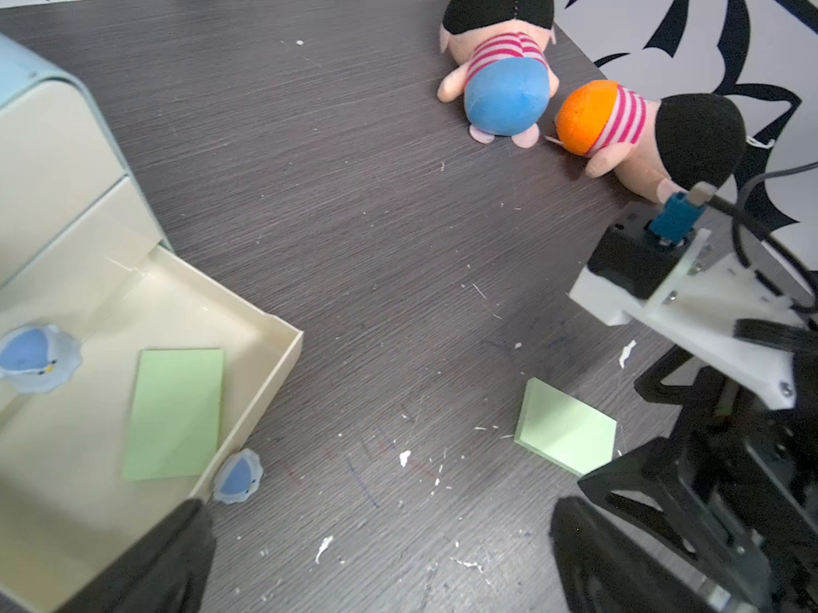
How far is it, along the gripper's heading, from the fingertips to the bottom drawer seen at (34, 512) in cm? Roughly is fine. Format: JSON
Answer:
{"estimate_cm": 8}
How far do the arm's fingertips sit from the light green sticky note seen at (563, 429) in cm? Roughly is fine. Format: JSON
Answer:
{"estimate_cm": 25}
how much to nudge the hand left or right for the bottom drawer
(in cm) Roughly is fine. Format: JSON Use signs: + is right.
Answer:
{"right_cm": -20}
